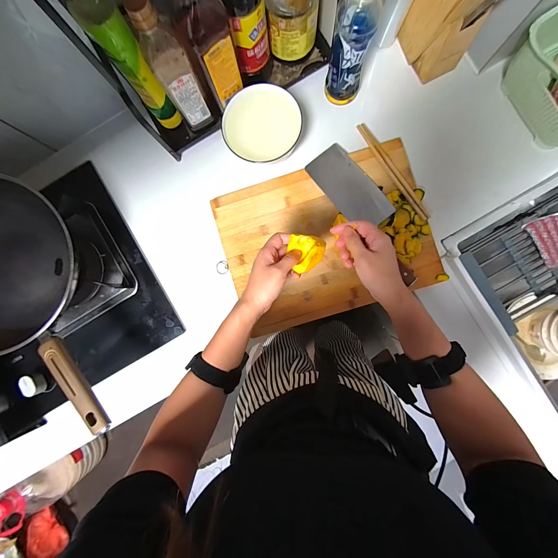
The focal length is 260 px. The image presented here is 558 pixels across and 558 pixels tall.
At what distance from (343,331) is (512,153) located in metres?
0.830

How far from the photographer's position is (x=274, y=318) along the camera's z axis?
54.3 centimetres

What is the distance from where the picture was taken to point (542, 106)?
0.472m

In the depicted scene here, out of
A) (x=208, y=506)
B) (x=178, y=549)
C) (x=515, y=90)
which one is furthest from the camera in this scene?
(x=515, y=90)

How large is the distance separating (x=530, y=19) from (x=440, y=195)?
0.294 metres

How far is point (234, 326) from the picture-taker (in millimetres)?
344

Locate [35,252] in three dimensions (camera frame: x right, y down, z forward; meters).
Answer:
(-0.478, -0.052, 0.514)

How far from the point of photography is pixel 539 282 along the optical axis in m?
0.615

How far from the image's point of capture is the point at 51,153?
0.585 metres

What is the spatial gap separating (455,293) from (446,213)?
168mm

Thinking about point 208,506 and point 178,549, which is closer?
point 178,549

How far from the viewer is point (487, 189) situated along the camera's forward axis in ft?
1.801

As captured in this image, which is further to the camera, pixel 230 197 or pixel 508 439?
pixel 230 197

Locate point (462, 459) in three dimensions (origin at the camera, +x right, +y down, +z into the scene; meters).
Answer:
(0.213, 0.210, 0.305)

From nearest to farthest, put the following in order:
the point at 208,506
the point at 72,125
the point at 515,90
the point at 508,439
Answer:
1. the point at 208,506
2. the point at 508,439
3. the point at 515,90
4. the point at 72,125

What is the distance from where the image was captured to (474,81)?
536 millimetres

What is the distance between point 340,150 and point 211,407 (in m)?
0.517

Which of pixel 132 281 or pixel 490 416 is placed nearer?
pixel 490 416

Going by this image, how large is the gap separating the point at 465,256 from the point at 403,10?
0.476 m

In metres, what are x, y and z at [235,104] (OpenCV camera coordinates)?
(-0.082, -0.332, 0.498)

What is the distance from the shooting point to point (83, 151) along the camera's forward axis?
1.942 ft

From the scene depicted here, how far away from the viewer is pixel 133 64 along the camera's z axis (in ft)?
1.359
